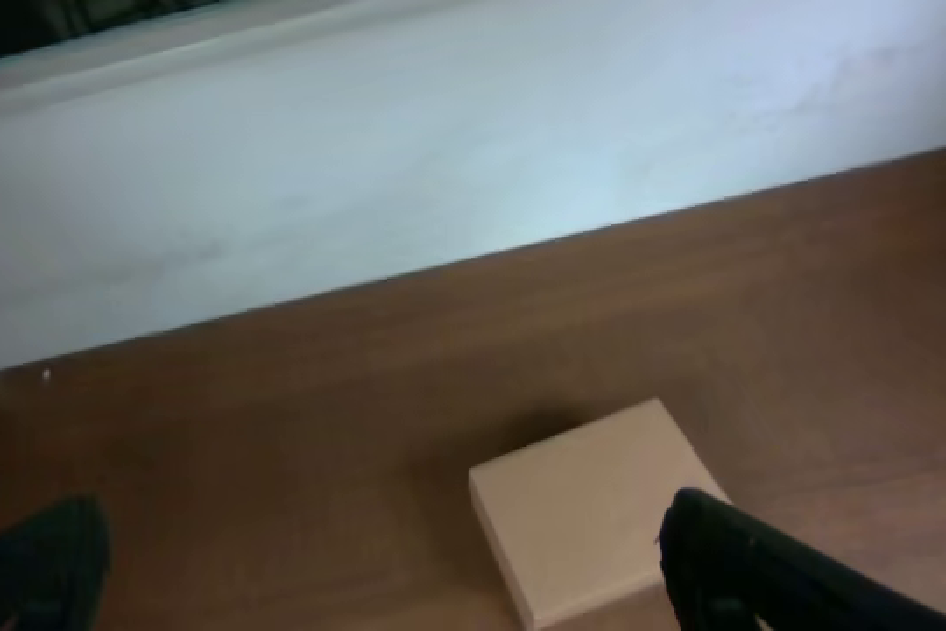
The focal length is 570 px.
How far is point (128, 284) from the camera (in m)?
0.744
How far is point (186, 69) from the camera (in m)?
0.539
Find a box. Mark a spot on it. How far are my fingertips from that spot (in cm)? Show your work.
Where the fingertips would meet: pixel (384, 518), depth ≈ 9.5 cm
Box: pixel (571, 496), depth ≈ 50.2 cm
Ahead = object depth - fingertip depth = 50.2 - 9.5 = 40.7 cm
Right of the fingertips ≈ 16.2 cm
Down from the fingertips ≈ 12.5 cm
Distance = sqrt(ahead^2 + right^2 + down^2) = sqrt(40.7^2 + 16.2^2 + 12.5^2) = 45.6 cm
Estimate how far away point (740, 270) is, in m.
0.741
